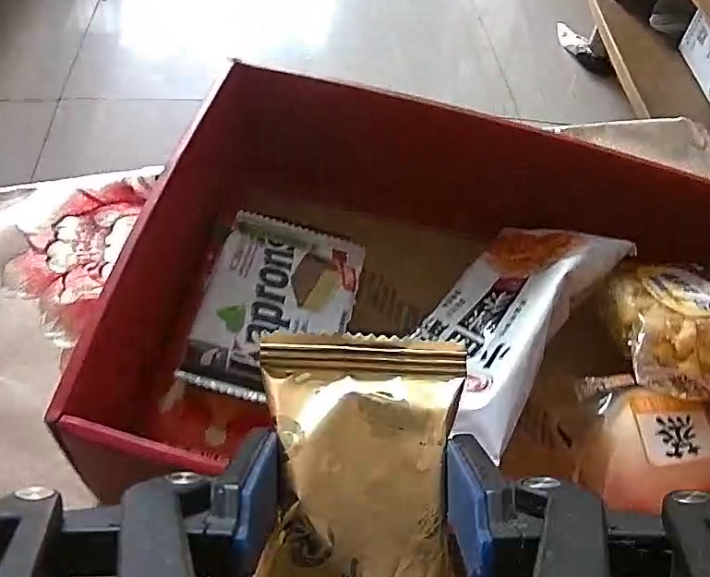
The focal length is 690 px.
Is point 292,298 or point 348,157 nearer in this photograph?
point 292,298

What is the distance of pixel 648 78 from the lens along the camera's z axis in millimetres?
739

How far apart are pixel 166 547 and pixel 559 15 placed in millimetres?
1135

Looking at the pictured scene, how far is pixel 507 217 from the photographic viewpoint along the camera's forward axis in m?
0.316

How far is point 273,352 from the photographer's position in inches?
6.16

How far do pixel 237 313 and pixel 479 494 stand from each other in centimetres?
16.0

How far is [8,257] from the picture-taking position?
28.5 cm

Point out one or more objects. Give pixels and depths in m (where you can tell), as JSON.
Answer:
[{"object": "clear nut bag", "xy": [679, 328]}, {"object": "white bar wrapper", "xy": [508, 310], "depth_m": 0.263}, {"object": "Kapron wafer pack", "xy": [277, 297], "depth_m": 0.261}, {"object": "gold foil snack packet", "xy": [362, 460], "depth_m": 0.142}, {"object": "bun", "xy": [662, 443], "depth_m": 0.229}, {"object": "open red box", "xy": [448, 148], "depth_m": 0.296}]

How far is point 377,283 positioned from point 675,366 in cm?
13.3

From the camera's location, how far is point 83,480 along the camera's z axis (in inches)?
8.57

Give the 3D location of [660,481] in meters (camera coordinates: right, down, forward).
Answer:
(0.108, 0.069, 0.221)

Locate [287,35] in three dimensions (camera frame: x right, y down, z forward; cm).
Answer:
(-9.2, -34.5, 89.3)

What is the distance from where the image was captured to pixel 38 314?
271 mm

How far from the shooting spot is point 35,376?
255mm

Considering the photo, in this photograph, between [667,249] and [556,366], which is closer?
[556,366]

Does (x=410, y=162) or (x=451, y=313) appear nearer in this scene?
(x=451, y=313)

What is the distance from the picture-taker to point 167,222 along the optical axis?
24.5cm

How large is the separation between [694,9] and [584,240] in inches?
27.66
